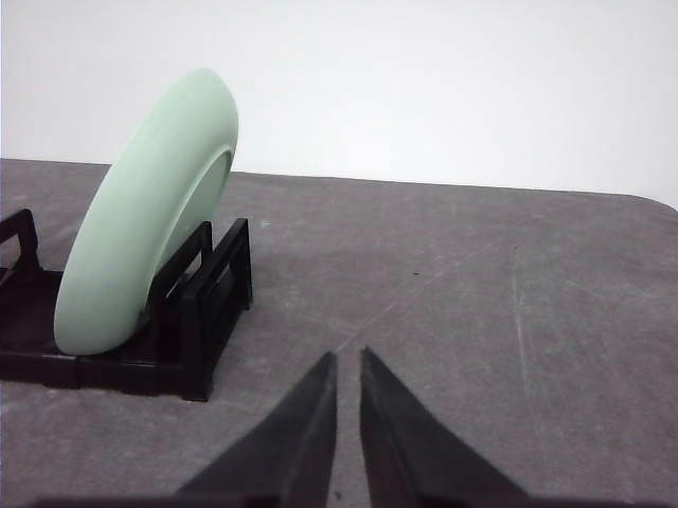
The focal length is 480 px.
- the green plate located at [144, 254] depth from viewpoint: 24.6 cm.
- the spot at pixel [175, 368] depth from viewpoint: 30.2 cm.
- the spot at pixel [34, 139] depth from viewpoint: 73.3 cm.
- the spot at pixel [92, 54] depth from viewpoint: 67.6 cm.
- the spot at pixel [379, 445] depth from viewpoint: 9.0 cm.
- the spot at pixel [267, 91] depth from viewpoint: 68.5 cm.
- distance camera to the spot at pixel [428, 319]: 40.0 cm.
- the spot at pixel [113, 478] depth value: 25.2 cm.
